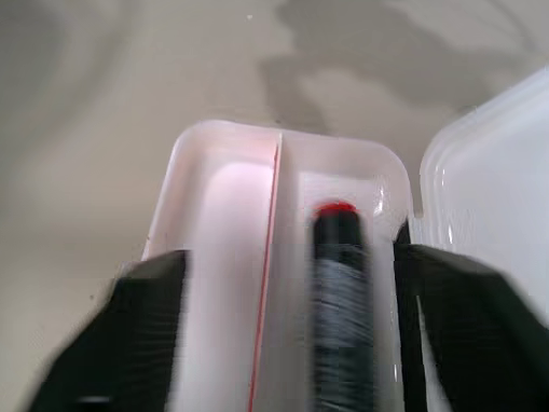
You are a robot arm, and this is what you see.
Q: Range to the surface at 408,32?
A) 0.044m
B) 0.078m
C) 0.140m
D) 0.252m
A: D) 0.252m
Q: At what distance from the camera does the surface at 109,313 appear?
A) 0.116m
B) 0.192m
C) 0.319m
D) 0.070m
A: D) 0.070m
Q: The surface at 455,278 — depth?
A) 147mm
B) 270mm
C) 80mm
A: C) 80mm
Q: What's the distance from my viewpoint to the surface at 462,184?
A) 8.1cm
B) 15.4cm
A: B) 15.4cm
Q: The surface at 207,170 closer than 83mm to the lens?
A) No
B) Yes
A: A) No
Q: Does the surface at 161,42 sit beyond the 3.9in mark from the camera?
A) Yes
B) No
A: A) Yes
